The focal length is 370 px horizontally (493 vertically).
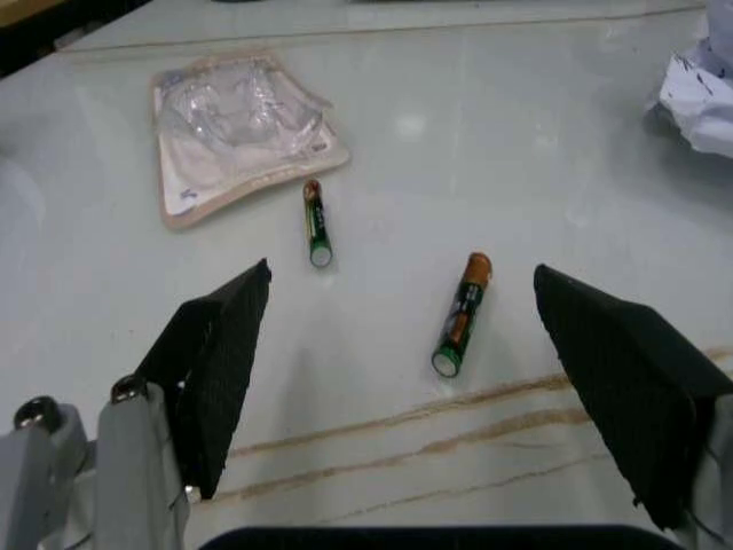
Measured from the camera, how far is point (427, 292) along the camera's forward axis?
0.474 feet

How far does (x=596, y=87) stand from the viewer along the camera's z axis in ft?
0.767

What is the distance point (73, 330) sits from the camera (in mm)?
149

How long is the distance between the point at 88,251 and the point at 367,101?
0.173 meters

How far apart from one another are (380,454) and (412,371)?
0.024m

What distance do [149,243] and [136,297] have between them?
1.17 inches

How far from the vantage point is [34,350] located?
145 millimetres

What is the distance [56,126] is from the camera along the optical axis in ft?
0.893

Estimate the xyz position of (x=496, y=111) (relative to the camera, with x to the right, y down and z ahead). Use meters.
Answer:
(0.082, -0.077, 0.225)

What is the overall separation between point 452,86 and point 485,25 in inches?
4.08

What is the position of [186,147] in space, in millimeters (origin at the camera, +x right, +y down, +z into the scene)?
(-110, -62, 230)

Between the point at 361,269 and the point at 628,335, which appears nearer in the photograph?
the point at 628,335

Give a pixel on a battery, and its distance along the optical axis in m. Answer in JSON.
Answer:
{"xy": [462, 315], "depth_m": 0.127}

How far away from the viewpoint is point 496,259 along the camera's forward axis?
0.496ft

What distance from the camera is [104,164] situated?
231 mm

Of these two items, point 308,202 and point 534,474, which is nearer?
point 534,474

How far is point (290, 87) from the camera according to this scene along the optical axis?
0.269m

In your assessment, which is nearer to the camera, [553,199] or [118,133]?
[553,199]
